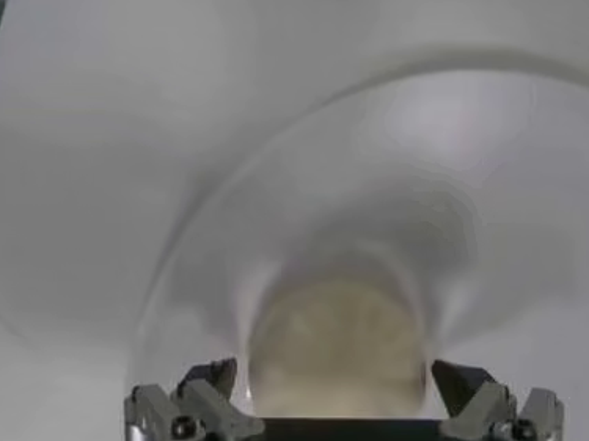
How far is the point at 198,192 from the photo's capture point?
0.832 feet

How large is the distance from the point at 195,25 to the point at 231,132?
0.055 metres

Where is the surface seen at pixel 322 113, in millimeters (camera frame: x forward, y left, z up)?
(231, -13, 46)

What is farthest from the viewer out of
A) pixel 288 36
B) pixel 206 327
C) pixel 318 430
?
pixel 288 36

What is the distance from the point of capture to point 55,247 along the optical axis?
9.86 inches

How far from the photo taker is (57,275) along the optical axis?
249 mm

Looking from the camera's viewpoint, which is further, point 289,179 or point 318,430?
point 289,179

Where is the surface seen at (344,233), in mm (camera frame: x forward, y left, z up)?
(242, -23, -6)

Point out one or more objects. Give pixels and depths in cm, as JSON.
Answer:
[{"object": "plate", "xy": [559, 239], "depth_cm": 24.3}, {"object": "baozi", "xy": [332, 335], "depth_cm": 24.7}]

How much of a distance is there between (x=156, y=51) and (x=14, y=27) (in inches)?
2.70

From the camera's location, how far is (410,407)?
24.4 cm

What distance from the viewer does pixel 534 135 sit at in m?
0.238

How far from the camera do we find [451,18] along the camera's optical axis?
261 mm

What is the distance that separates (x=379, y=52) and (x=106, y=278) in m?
0.172

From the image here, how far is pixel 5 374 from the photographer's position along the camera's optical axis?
0.245 meters

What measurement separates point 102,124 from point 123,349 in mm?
108

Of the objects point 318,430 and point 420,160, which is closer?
point 318,430

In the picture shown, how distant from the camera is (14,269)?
0.818ft
